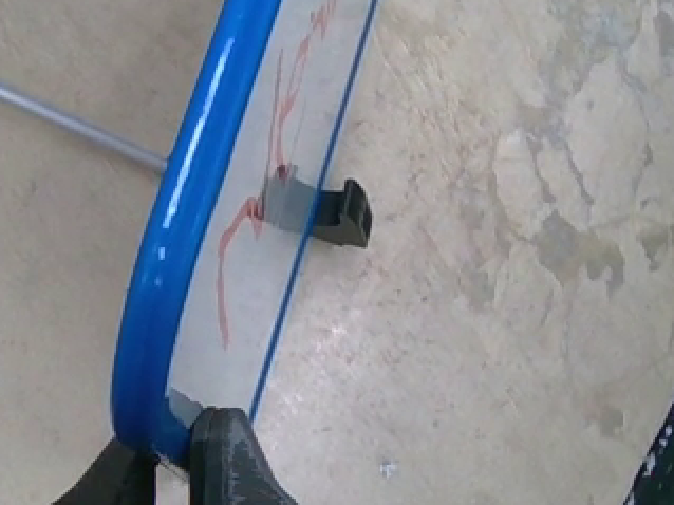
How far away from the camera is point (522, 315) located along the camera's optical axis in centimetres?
37.1

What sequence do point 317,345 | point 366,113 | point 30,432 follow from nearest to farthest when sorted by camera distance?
point 30,432 < point 317,345 < point 366,113

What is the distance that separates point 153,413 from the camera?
0.099m

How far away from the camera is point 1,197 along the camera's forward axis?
0.280 m

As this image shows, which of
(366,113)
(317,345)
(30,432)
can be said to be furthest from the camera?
(366,113)

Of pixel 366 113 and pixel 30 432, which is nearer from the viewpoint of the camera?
pixel 30 432

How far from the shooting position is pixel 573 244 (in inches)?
15.35

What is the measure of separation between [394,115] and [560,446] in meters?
0.147

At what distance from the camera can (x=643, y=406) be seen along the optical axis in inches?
15.45

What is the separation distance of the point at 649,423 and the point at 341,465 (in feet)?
0.481

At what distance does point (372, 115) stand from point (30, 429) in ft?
0.567

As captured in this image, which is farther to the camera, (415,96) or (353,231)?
(415,96)

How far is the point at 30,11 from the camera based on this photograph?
0.970 feet

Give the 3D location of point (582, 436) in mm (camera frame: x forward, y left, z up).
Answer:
(375, -97, -74)

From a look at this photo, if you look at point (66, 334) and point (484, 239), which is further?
point (484, 239)

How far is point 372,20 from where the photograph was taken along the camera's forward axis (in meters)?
0.361

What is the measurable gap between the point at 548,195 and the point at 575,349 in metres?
0.064

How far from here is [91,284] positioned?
290 mm

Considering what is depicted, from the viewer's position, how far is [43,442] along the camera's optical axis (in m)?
0.274

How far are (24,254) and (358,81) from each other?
14.5 centimetres

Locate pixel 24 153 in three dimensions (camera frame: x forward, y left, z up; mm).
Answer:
(286, 102, 32)

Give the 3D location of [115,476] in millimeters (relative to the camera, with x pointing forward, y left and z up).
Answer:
(106, 27, -27)
